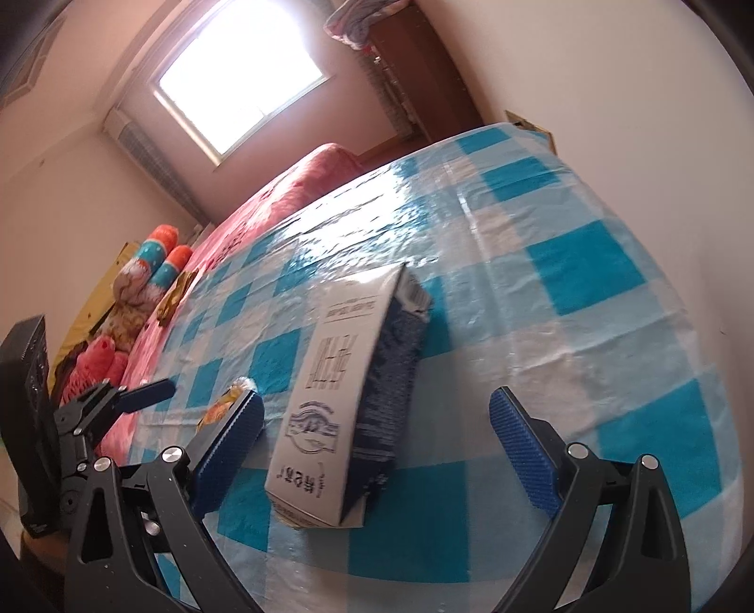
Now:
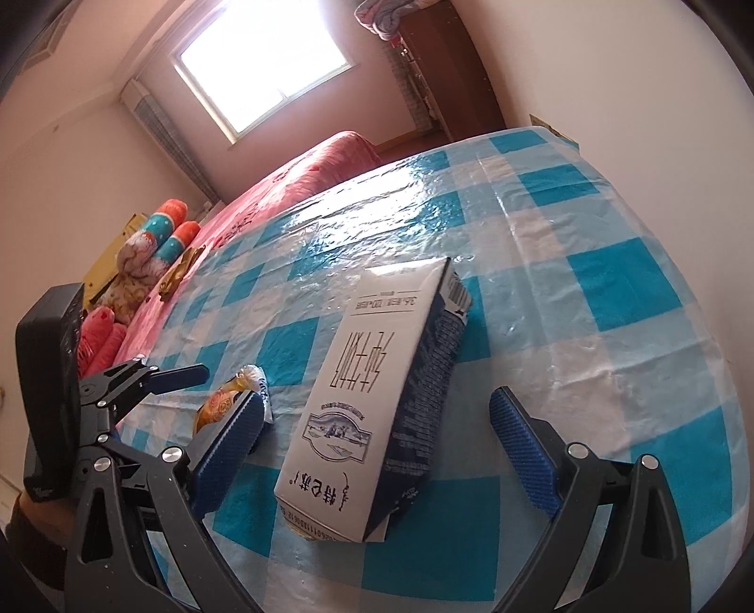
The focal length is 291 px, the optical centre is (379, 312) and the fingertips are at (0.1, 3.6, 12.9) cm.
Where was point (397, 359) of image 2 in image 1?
[359, 358]
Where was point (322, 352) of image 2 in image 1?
[304, 360]
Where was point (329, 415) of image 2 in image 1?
[305, 413]
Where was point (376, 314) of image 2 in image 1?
[343, 320]
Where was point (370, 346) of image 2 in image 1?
[337, 349]
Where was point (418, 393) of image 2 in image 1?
[381, 387]
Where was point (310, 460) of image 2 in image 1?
[292, 455]
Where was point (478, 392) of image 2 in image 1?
[442, 384]
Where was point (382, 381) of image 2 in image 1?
[347, 378]
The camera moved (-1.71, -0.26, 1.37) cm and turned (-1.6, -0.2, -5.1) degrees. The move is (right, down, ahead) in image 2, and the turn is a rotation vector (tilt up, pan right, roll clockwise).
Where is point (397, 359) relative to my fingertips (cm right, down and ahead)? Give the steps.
In image 1: (359, 358)
Lens distortion: small
With the camera's turn undone = (359, 358) rotated by (1.6, 0.2, 5.1) degrees = (356, 348)
Parallax in x = 356 - 397 = -41 px
Pixels from centre = 356 - 379 = -23 px
Depth = (focal length * move right - pixels from centre * move ahead) / parallax = (291 * (-1.71) - (-23) * 1.37) / (-41) = (-497.61 - (-31.51)) / (-41) = -466.1 / (-41) = 11.4 cm
Right of the camera = (x - centre x) * depth / focal length = (397 - 379) * 11.4 / 291 = 0.7 cm
Down from the camera = (y - centre y) * depth / focal length = (359 - 312) * 11.4 / 291 = 1.8 cm
Offset = (right, down, depth) - fingertips = (0.7, 1.8, 11.4) - (0.1, 3.6, 12.9) = (0.6, -1.8, -1.5) cm
Between the fingers? no
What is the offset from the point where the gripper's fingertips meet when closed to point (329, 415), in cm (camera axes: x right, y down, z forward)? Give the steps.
In image 1: (305, 413)
Lens distortion: too large to triangulate
Depth: about 11.8 cm
Right of the camera: about -2.2 cm
Down from the camera: about 4.4 cm
Offset = (right, down, depth) - fingertips = (-2.2, 4.4, 11.8) - (0.1, 3.6, 12.9) = (-2.3, 0.8, -1.1) cm
Between the fingers? maybe
